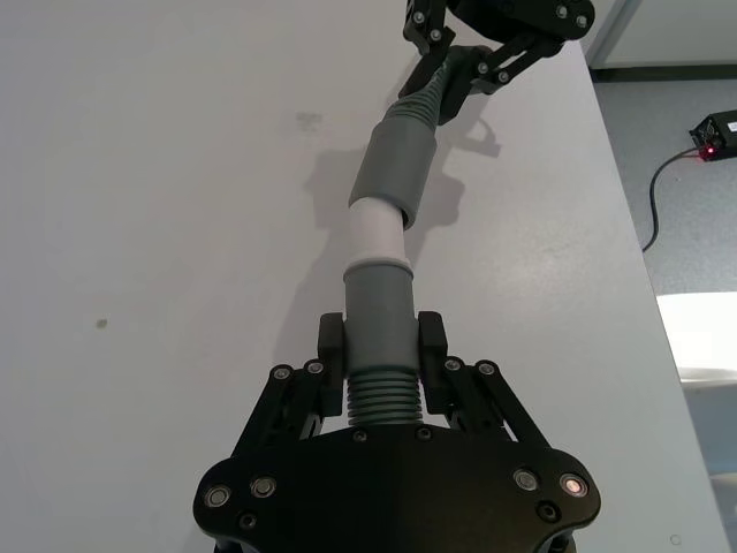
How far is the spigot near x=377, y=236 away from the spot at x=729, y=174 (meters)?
About 1.600 m.

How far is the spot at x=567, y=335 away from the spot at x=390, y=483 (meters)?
About 0.193 m.

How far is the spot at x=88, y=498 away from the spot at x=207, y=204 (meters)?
About 0.175 m.

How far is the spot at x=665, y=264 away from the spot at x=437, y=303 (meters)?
About 1.221 m.

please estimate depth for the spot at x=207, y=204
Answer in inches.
Somewhere near 11.5 in.

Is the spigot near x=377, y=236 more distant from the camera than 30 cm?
No

